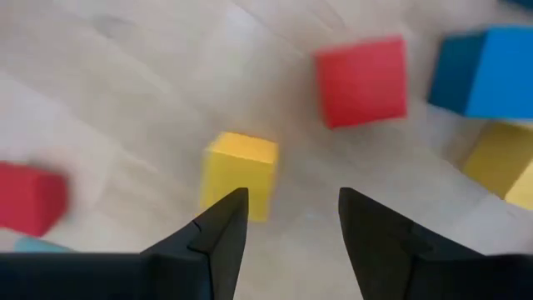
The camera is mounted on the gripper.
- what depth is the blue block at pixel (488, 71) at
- around 9.4 cm
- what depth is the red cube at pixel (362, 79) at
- around 10.0 cm
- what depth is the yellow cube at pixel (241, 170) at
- around 11.4 cm
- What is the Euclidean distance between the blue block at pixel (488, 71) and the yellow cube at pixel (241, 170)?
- around 9.8 cm
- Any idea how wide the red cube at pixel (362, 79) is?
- around 3.1 cm
